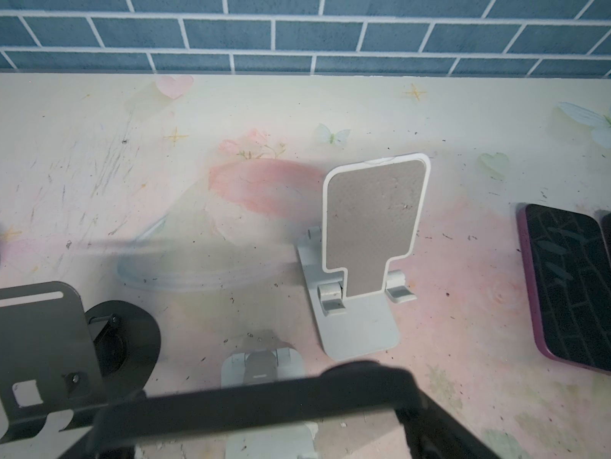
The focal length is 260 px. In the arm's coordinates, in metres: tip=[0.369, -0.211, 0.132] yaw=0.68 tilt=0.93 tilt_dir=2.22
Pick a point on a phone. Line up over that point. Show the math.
Phone: pixel (567, 263)
Spot straight below the gripper: (271, 400)
Gap right in the image ≈ 0.285 m
Gap up in the image ≈ 0.100 m
Image right, in the arm's axes = (cos(yaw), sin(yaw)) = (cos(0.68), sin(0.68)) = (0.778, 0.629)
Image up, in the arm's axes = (-sin(yaw), cos(yaw)) = (-0.629, 0.778)
Move = gap right × image right + gap up × image up = 0.285 × (0.778, 0.629) + 0.100 × (-0.629, 0.778) = (0.159, 0.257) m
Goal = tip + move = (0.369, -0.211) + (0.159, 0.257) = (0.528, 0.046) m
Distance to move = √(0.159² + 0.257²) = 0.302 m
Already lined up (within 0.02 m)? 0.302 ≥ 0.02, so no
